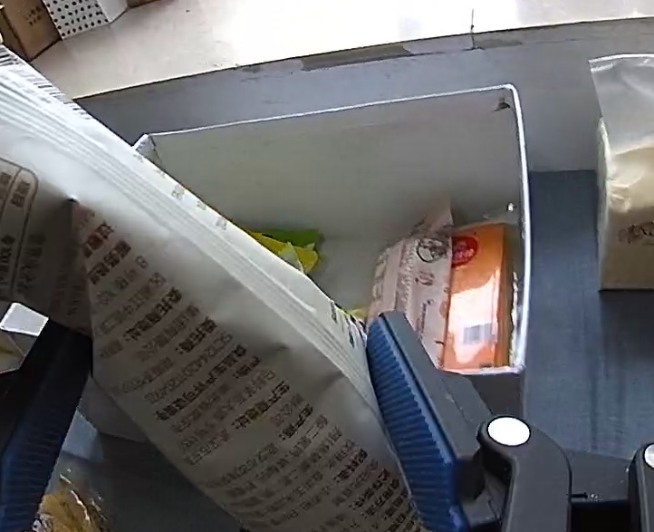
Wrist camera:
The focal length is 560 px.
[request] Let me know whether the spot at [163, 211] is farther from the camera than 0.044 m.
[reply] Yes.
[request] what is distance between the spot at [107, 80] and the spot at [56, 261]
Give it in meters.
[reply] The segment joining the spot at [107, 80] and the spot at [56, 261] has a length of 0.526 m.
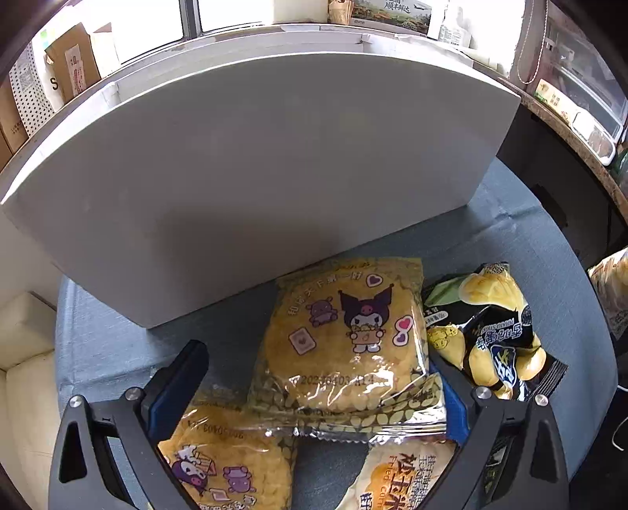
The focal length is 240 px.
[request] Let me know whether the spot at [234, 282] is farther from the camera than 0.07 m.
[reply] Yes.
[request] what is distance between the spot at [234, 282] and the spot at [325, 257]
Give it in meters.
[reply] The segment joining the spot at [234, 282] and the spot at [325, 257] has a length of 0.058 m.
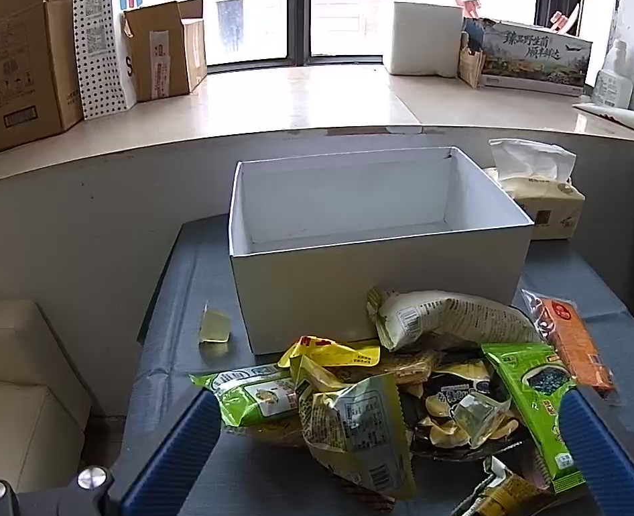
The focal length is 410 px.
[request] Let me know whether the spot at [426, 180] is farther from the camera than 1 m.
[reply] No.
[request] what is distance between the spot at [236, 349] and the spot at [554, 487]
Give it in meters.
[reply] The segment joining the spot at [236, 349] and the spot at [554, 487] has a length of 0.320 m.
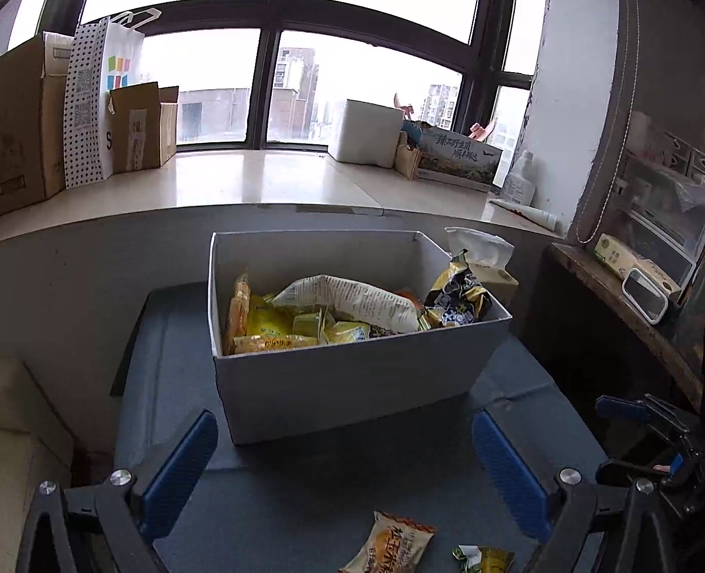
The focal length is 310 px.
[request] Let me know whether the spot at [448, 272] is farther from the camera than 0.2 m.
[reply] Yes.
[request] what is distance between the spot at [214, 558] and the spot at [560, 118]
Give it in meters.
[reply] The segment joining the spot at [214, 558] and the spot at [560, 118] has a length of 1.087 m.
